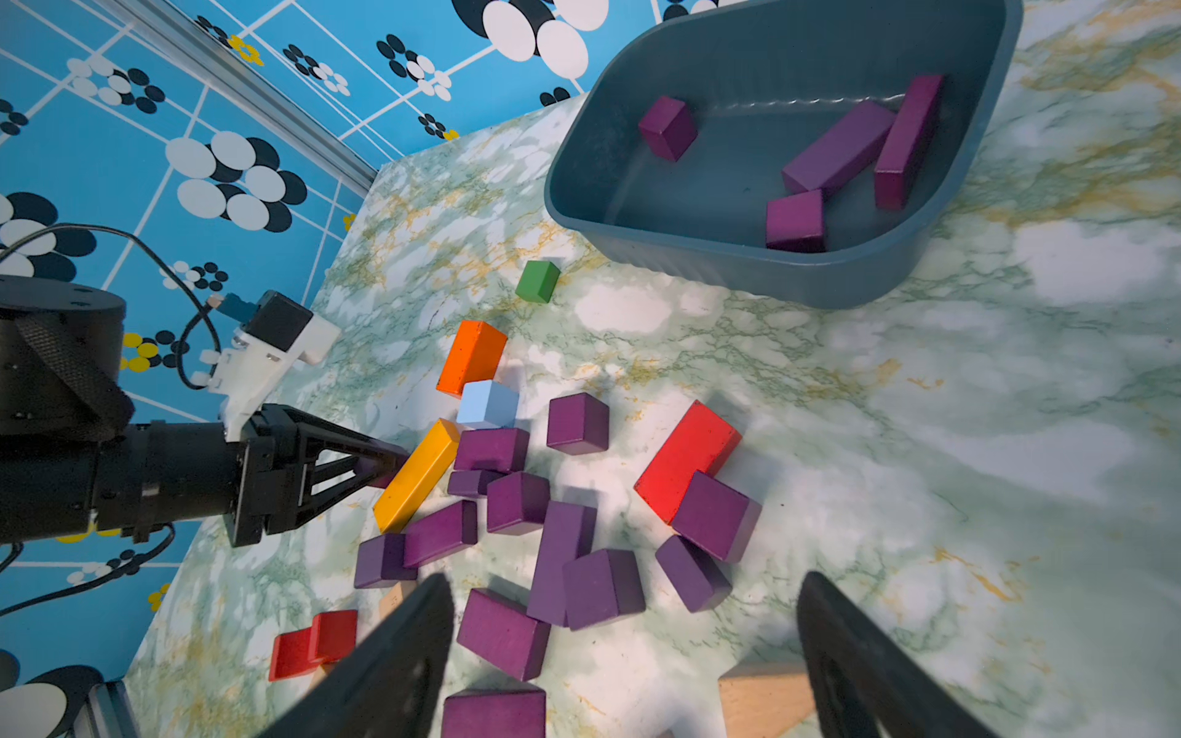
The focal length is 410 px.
the purple cube at (666, 126) - width ... 4 centimetres
camera range to the small dark purple wooden block at (568, 534) ... 24 centimetres
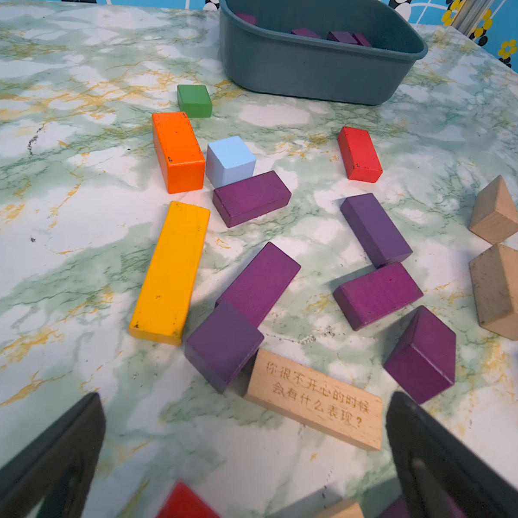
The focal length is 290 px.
the red block at (362, 164) - width ... 3 centimetres
camera range to the purple cube at (420, 364) ... 18 centimetres
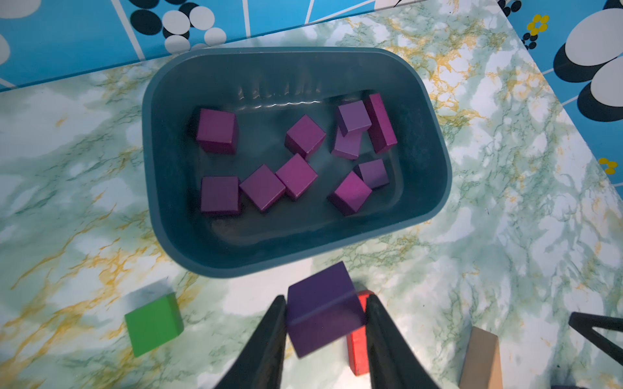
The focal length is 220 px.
the blue-grey plastic bin at (269, 84) - width ... 16 centimetres
camera range to the blue-grey plastic bin at (269, 84) ... 22 centimetres
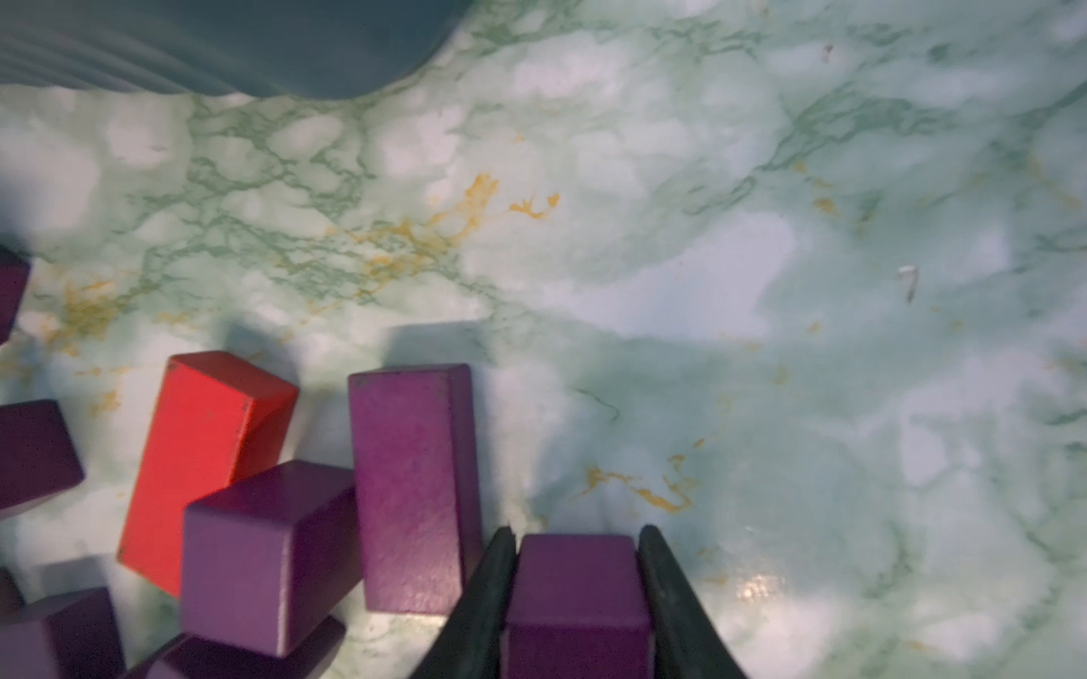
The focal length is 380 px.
the purple brick at (413, 422) - width ... 3 centimetres
camera range to the purple brick at (413, 422) ... 10 centimetres
